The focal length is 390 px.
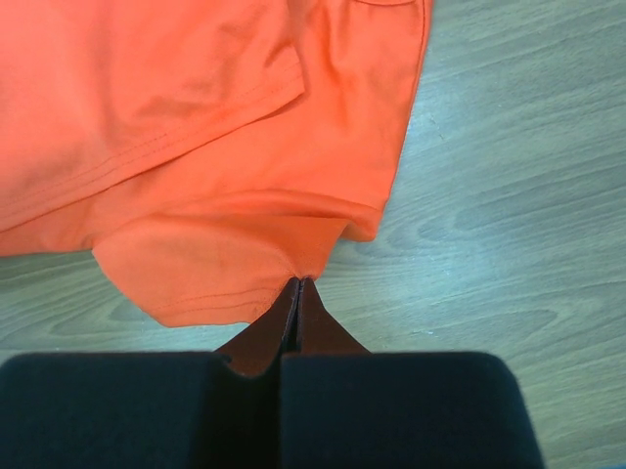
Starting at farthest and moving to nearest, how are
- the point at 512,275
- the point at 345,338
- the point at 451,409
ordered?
the point at 512,275, the point at 345,338, the point at 451,409

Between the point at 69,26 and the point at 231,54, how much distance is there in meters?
0.10

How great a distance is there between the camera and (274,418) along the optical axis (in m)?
0.06

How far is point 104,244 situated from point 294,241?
0.388 ft

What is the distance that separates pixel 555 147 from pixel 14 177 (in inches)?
13.09

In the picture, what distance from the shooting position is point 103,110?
22.8 cm

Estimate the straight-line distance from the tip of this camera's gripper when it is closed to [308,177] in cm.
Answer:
10.1

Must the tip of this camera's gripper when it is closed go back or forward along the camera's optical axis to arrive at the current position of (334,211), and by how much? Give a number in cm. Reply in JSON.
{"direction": "forward", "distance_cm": 8.4}

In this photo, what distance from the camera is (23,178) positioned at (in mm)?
234

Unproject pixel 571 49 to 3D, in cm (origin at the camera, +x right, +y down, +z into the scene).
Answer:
(15.2, -11.1, 22.5)

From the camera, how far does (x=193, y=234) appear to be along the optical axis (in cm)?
22.6

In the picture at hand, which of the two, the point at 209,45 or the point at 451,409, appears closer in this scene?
the point at 451,409

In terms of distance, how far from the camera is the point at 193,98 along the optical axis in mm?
226

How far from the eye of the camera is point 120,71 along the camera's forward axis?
0.742ft

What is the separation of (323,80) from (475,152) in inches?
4.07

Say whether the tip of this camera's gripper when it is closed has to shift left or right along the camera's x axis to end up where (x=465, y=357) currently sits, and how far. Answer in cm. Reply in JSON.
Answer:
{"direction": "right", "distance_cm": 1.9}

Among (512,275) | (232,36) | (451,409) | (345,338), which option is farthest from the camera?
(512,275)

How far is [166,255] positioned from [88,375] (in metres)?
0.21

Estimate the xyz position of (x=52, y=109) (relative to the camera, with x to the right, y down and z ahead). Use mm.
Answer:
(-159, -77, 229)

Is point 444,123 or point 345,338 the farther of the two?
point 444,123

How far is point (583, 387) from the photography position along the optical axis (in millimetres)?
254

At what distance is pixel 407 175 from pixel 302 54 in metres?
0.10

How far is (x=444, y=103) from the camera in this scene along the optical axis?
0.23 metres

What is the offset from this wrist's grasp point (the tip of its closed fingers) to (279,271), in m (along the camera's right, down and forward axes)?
(-0.016, 0.001, 0.081)

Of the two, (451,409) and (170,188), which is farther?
(170,188)

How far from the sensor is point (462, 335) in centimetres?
25.2

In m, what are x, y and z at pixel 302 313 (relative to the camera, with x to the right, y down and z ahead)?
(-0.004, 0.021, 0.106)
